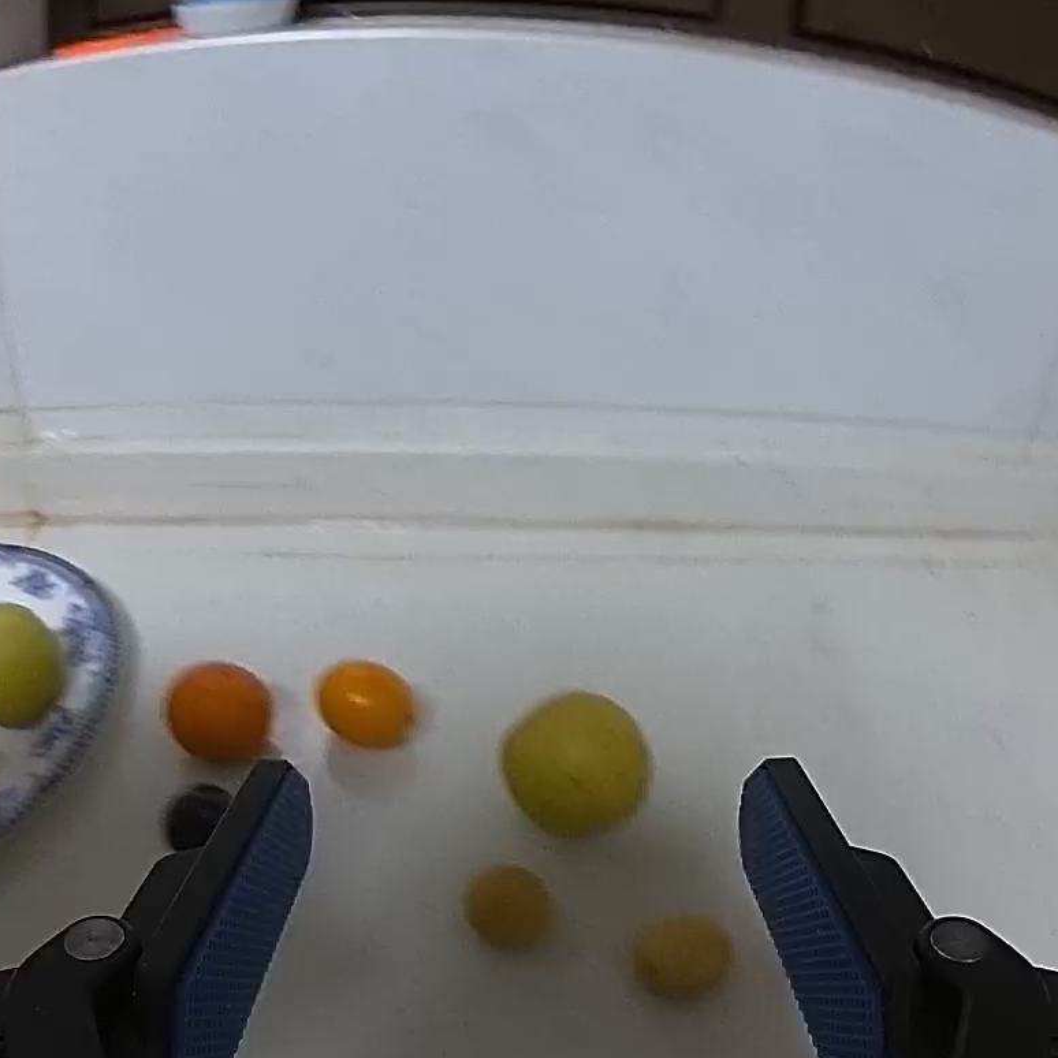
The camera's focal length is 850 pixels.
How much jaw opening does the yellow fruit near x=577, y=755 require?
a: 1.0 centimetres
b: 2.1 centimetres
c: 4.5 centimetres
c

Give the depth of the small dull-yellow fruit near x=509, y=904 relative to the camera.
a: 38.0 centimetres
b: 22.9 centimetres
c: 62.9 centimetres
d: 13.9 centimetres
b

